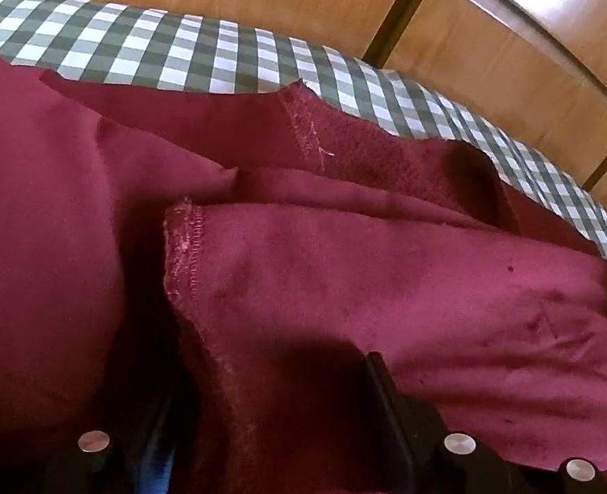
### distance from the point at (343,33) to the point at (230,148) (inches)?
Estimated: 9.0 inches.

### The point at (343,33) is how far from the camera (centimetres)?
I'd say 33.2 centimetres.

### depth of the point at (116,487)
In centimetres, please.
That's 6.0 centimetres.

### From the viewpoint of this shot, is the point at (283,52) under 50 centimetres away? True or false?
True.

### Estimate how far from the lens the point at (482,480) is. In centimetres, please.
I'd estimate 6.2 centimetres.

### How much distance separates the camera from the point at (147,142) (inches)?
Depth: 5.2 inches.

